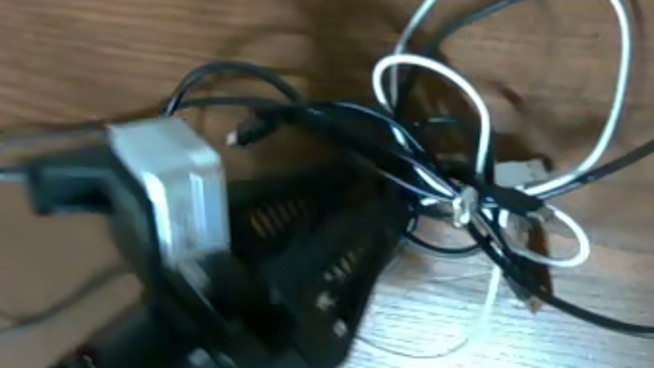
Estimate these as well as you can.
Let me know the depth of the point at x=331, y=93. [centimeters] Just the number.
33.3
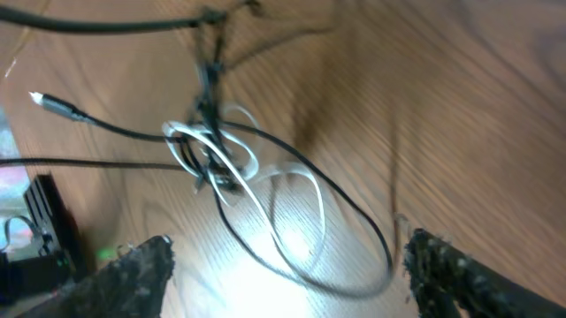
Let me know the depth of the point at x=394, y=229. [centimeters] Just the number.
28.8
